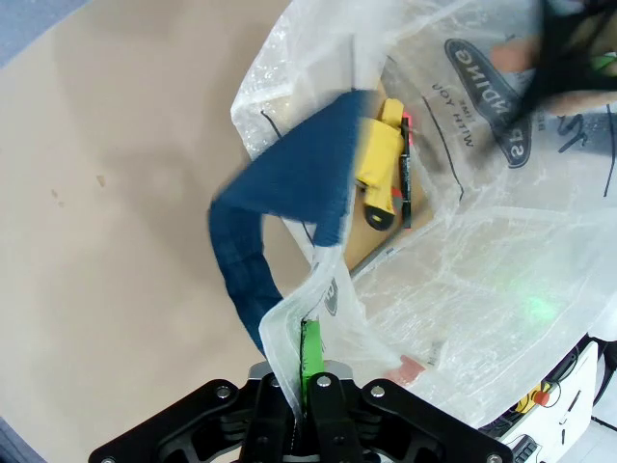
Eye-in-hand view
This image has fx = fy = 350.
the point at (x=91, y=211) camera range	12 in
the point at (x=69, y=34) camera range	11 in
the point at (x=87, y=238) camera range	13 in
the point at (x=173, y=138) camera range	13 in
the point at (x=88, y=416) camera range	14 in
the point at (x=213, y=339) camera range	15 in
